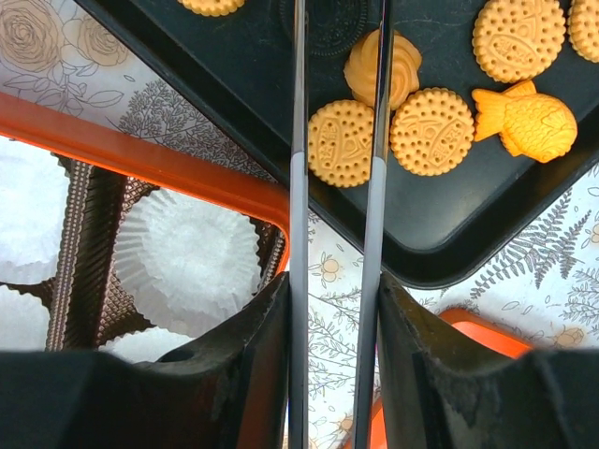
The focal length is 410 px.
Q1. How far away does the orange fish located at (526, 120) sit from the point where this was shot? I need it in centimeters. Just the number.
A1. 21.1

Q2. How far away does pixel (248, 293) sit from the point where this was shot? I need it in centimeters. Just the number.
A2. 26.6

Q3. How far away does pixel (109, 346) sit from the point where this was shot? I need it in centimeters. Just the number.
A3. 26.4

